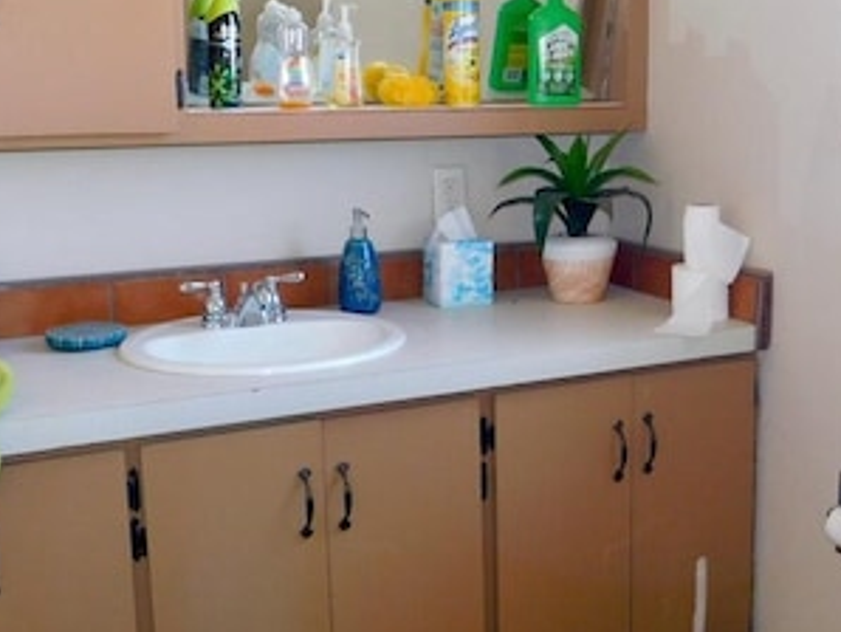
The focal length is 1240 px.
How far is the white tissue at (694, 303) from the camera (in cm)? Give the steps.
Endpoints: (683, 263), (683, 335)
Real span ~ 13.8 cm
Span in pixels = 335 - 263 = 72 px
Distance = focal length * real span / span in pixels = 1240 * 13.8 / 72 = 237.7 cm
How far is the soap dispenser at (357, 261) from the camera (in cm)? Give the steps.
Endpoints: (360, 208), (360, 314)
Real span ~ 20.9 cm
Span in pixels = 314 - 208 = 106 px
Distance = focal length * real span / span in pixels = 1240 * 20.9 / 106 = 244.5 cm
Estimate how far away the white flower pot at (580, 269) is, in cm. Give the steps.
Endpoints: (541, 263), (614, 263)
Real span ~ 15.1 cm
Span in pixels = 614 - 541 = 73 px
Distance = focal length * real span / span in pixels = 1240 * 15.1 / 73 = 256.5 cm
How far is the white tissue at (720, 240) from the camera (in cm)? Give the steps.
Endpoints: (715, 206), (715, 282)
Real span ~ 14.7 cm
Span in pixels = 282 - 206 = 76 px
Distance = focal length * real span / span in pixels = 1240 * 14.7 / 76 = 239.8 cm
